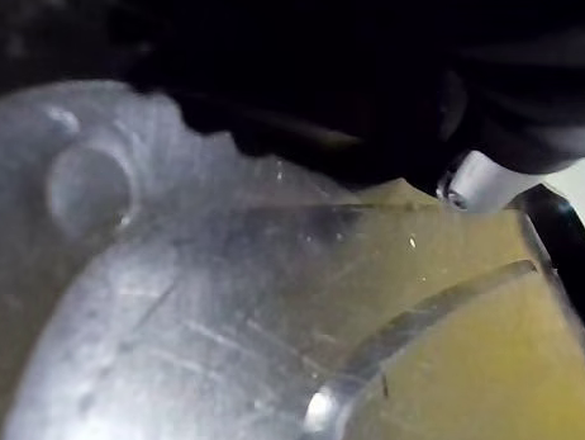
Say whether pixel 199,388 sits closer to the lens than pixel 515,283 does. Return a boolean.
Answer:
true
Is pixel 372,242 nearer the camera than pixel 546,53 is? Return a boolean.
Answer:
false
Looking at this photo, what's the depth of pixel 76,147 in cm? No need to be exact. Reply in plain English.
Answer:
Close to 9 centimetres.
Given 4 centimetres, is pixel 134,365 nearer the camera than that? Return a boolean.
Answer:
false
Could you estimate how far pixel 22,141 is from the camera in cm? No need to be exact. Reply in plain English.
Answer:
Depth: 8 centimetres.
